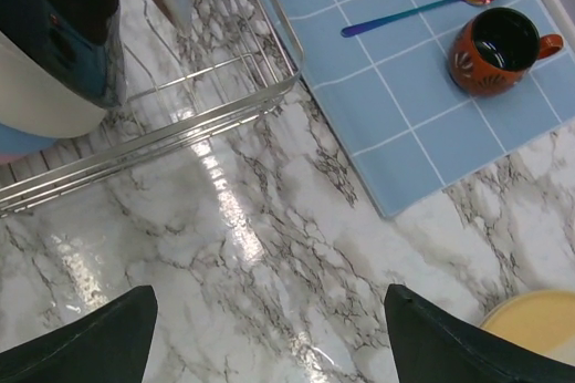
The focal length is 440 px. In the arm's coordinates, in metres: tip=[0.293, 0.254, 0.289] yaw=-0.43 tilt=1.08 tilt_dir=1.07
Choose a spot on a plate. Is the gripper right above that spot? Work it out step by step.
Plate: at (566, 327)
Where the gripper would land: (245, 316)
Offset right in the picture ≈ 0.323 m
Offset up in the picture ≈ -0.014 m
Picture right, in the arm's axes = (cos(yaw), sin(yaw)) = (cos(-0.43), sin(-0.43)) = (0.909, -0.417)
Picture up, in the arm's axes = (-sin(yaw), cos(yaw)) = (0.417, 0.909)
Move = offset right · picture right + offset up · picture up = 0.323 · (0.909, -0.417) + (-0.014) · (0.417, 0.909) = (0.288, -0.147) m
New position = tip + move = (0.293, 0.254) + (0.288, -0.147) = (0.581, 0.107) m
Length of the move = √(0.288² + (-0.147)²) = 0.323 m
Lined up (within 0.02 m)? 0.323 ≥ 0.02, so no
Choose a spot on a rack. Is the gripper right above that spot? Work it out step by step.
Rack: at (208, 81)
Where the gripper would land: (245, 316)
Offset right in the picture ≈ -0.041 m
Offset up in the picture ≈ 0.242 m
Picture right, in the arm's axes = (cos(yaw), sin(yaw)) = (cos(-0.43), sin(-0.43)) = (0.909, -0.417)
Picture up, in the arm's axes = (-sin(yaw), cos(yaw)) = (0.417, 0.909)
Move = offset right · picture right + offset up · picture up = -0.041 · (0.909, -0.417) + 0.242 · (0.417, 0.909) = (0.064, 0.237) m
New position = tip + move = (0.293, 0.254) + (0.064, 0.237) = (0.357, 0.491) m
Length of the move = √(0.064² + 0.237²) = 0.245 m
Lined up (within 0.02 m)? 0.245 ≥ 0.02, so no
